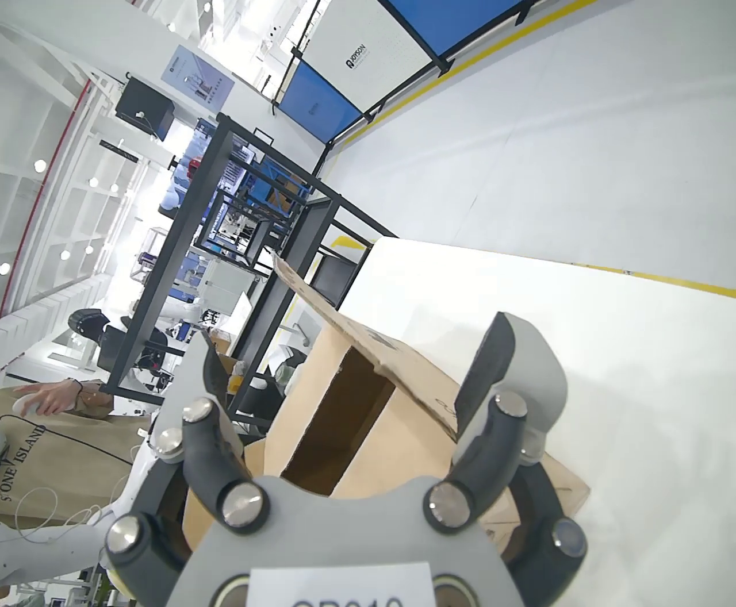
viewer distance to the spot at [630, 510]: 19.9 centimeters
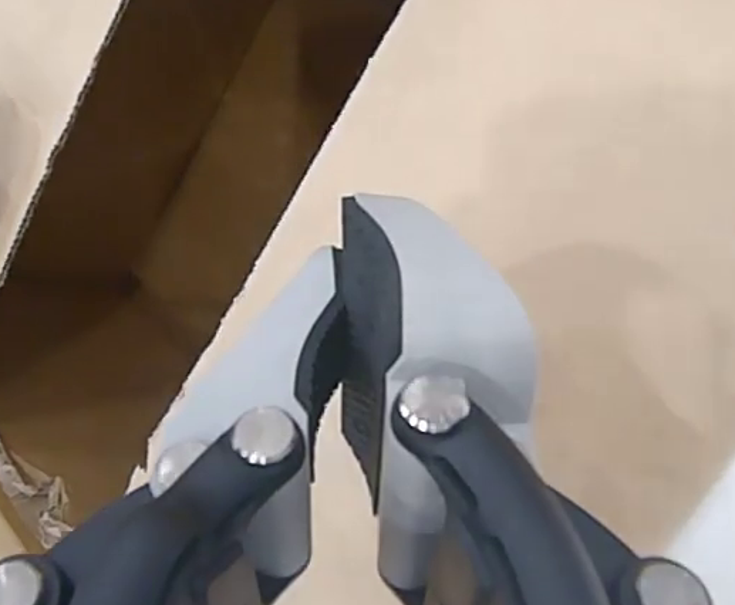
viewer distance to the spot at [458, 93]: 15.2 centimeters
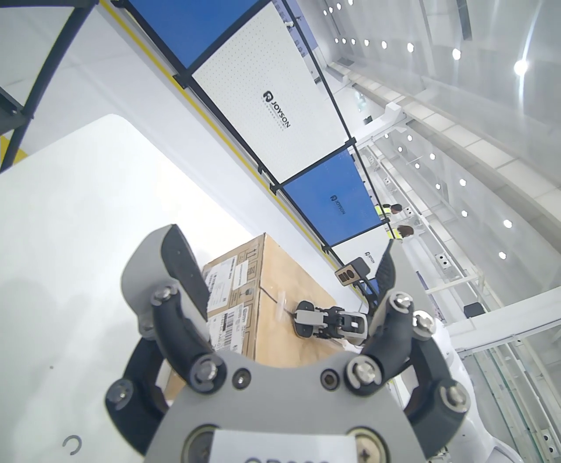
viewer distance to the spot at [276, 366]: 25.6 centimeters
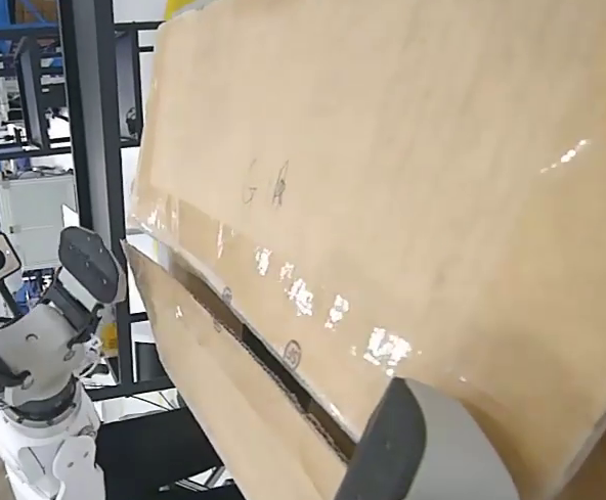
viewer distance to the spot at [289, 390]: 16.9 centimeters
